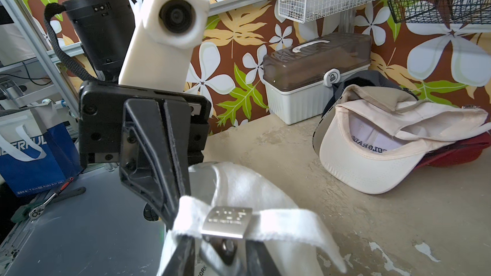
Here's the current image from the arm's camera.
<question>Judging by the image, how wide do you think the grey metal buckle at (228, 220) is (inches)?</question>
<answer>About 0.5 in.</answer>
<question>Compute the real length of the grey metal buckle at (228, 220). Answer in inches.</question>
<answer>About 0.8 in.</answer>
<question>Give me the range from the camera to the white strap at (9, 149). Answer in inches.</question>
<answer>About 25.3 in.</answer>
